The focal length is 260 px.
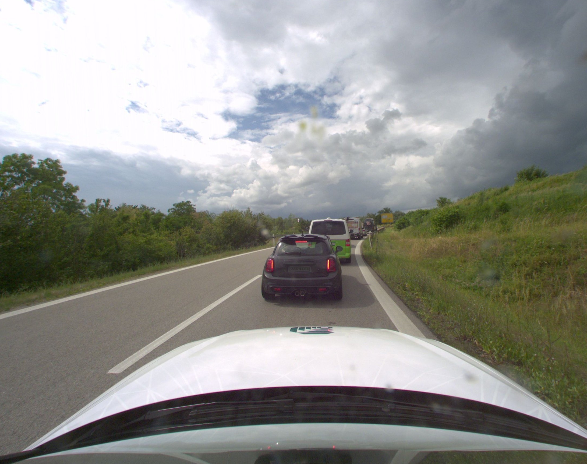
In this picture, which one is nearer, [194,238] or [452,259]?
[452,259]

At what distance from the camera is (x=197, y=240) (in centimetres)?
2476

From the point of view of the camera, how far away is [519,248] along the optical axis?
7935 mm

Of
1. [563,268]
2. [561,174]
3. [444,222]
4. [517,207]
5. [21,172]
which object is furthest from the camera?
[561,174]

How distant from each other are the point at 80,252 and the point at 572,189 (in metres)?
28.9

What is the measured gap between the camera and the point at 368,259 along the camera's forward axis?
12027 millimetres

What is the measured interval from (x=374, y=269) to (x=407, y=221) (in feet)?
204

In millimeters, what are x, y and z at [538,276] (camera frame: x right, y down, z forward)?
(6383, 1135, 6430)

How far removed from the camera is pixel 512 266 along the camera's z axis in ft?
24.5

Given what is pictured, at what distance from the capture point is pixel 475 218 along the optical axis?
2030cm

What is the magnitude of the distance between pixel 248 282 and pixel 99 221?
49.1 feet

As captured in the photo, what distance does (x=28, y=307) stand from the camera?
5801 millimetres

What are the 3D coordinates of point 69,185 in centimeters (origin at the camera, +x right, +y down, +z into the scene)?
(-1559, -324, 1912)

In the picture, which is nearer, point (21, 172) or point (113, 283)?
point (113, 283)

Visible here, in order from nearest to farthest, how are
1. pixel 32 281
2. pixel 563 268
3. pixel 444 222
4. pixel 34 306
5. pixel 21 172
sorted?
pixel 34 306 → pixel 563 268 → pixel 32 281 → pixel 21 172 → pixel 444 222

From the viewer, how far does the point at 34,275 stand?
11.3 metres

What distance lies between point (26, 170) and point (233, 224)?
1514 cm

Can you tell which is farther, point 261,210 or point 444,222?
point 261,210

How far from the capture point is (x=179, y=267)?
11251 mm

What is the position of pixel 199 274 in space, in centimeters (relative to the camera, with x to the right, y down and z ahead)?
(-323, 146, 934)

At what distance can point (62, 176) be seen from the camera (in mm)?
18614

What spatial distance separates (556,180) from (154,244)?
33496 millimetres

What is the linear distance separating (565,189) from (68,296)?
25.0 meters
